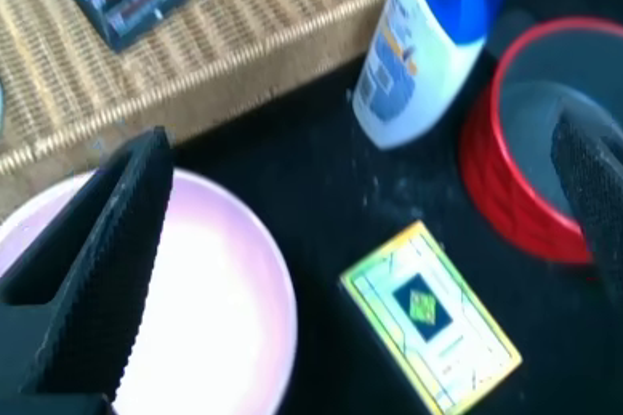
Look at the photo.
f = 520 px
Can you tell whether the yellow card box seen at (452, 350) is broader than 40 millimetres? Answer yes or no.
yes
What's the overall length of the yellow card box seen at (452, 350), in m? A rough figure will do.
The span of the yellow card box seen at (452, 350) along its longest direction is 0.10 metres.
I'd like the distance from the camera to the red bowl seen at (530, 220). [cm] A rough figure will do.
The red bowl seen at (530, 220) has a depth from the camera of 29 centimetres.
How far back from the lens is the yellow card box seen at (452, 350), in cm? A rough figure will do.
Relative to the camera, the yellow card box seen at (452, 350) sits at a depth of 29 centimetres.
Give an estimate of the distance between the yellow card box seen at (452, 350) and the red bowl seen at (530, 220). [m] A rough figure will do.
Going straight from the yellow card box seen at (452, 350) to the red bowl seen at (530, 220) covers 0.09 metres.
